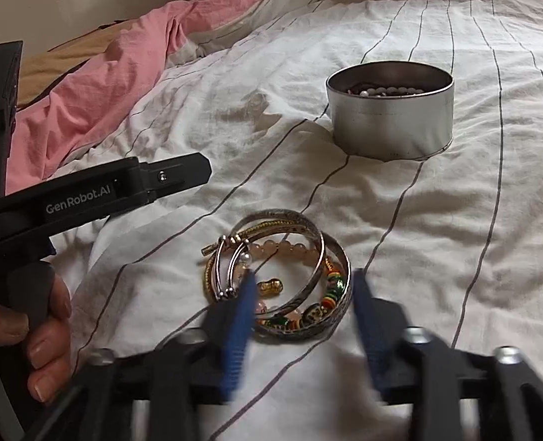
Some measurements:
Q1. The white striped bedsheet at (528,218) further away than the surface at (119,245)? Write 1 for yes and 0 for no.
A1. 0

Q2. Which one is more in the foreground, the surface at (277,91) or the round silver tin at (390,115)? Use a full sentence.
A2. Between the surface at (277,91) and the round silver tin at (390,115), the one more in the foreground is the round silver tin at (390,115).

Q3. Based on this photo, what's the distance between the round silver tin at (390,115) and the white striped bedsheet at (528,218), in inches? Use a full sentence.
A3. The straight-line distance between the round silver tin at (390,115) and the white striped bedsheet at (528,218) is 4.2 inches.

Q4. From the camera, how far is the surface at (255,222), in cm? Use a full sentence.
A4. The depth of the surface at (255,222) is 18.7 centimeters.

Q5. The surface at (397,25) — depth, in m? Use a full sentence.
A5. The surface at (397,25) is at a depth of 0.427 meters.

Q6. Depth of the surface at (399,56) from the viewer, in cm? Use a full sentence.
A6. In this image, the depth of the surface at (399,56) is roughly 31.7 centimeters.

